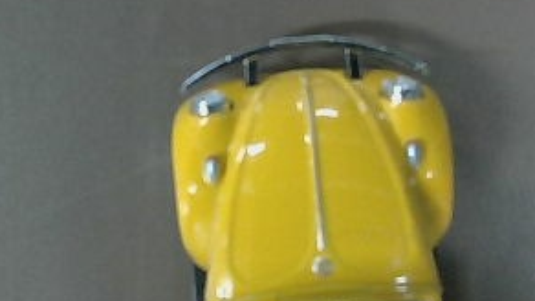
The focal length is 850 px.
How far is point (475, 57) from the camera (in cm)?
16.4
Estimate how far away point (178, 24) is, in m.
0.163
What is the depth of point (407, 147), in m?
0.142
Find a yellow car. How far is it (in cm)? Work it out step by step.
Location: (314, 173)
Endpoints: (202, 297), (440, 287)
Apparent size = √((440 - 202)² + (297 - 287)²) = 238 px
Physical size ≈ 3.7 cm
Depth = focal length × physical size / apparent size = 850 × 3.7 / 238 = 13.2 cm
